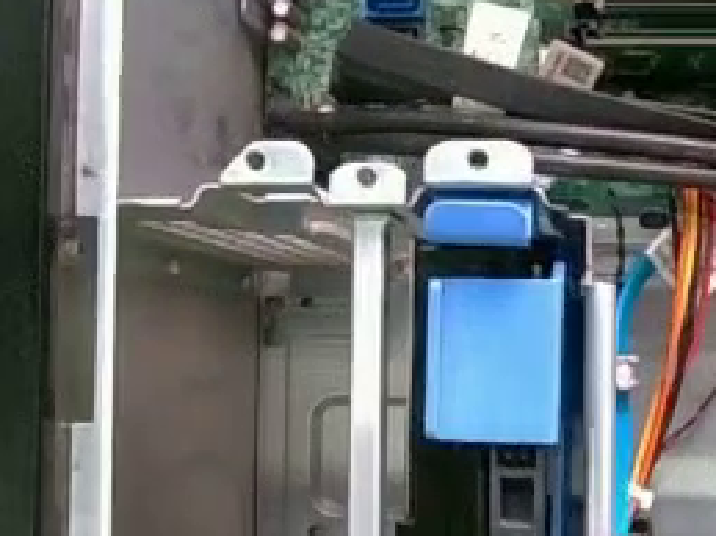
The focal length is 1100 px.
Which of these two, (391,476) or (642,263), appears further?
(642,263)

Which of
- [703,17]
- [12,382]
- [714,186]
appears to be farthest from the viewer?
[703,17]

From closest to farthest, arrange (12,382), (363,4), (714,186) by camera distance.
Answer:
(12,382)
(714,186)
(363,4)

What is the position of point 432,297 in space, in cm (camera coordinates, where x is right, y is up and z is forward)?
(1.2, -0.5, 17.3)

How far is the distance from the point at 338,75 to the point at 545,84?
0.193ft

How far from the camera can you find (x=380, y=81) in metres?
0.26

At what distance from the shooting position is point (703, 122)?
241mm

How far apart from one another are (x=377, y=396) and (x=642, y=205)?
0.15 meters

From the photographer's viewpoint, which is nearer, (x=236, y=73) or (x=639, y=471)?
(x=639, y=471)

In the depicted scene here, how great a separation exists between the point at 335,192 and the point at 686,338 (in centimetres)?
10.7

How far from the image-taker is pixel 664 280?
28.7 cm

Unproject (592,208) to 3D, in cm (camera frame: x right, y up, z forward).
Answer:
(6.6, 1.7, 30.5)

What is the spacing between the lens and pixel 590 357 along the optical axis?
0.18m

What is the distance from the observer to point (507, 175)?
0.17 m

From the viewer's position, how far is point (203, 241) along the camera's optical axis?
0.838 ft

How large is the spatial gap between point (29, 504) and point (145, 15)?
127 millimetres

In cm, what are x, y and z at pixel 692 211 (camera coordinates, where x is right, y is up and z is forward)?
(7.8, 1.3, 24.7)

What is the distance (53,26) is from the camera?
0.17 m

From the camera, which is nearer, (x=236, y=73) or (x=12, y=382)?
(x=12, y=382)

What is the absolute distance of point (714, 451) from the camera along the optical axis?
0.31 m

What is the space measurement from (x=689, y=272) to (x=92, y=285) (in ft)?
0.44

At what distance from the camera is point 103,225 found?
0.581ft
